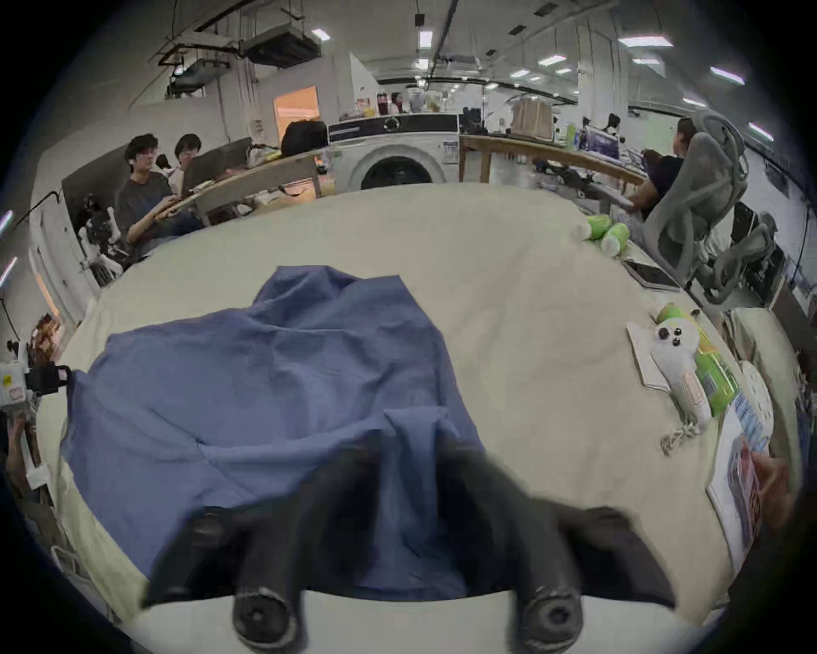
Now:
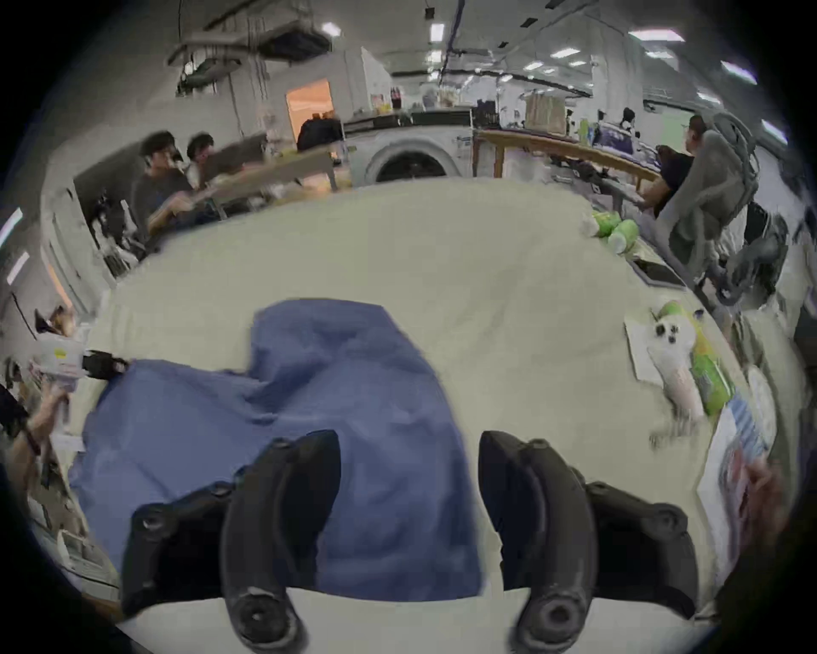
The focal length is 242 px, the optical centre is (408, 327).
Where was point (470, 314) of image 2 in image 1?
[469, 320]
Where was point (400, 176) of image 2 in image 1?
[386, 183]
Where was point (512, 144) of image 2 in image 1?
[498, 151]
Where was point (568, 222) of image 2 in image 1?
[559, 225]
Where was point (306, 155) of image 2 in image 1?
[291, 160]
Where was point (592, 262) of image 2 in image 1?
[587, 265]
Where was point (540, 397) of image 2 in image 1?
[549, 406]
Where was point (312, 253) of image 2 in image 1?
[298, 259]
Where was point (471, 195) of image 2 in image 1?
[462, 200]
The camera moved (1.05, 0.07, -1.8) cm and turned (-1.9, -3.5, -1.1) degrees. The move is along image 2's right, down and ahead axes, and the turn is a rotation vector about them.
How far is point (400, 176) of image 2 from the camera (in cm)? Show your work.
In image 1: (386, 183)
Lens distortion: too large to triangulate
Estimated depth ≈ 101.0 cm
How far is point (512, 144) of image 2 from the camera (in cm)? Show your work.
In image 1: (498, 151)
Lens distortion: too large to triangulate
Estimated depth ≈ 80.9 cm
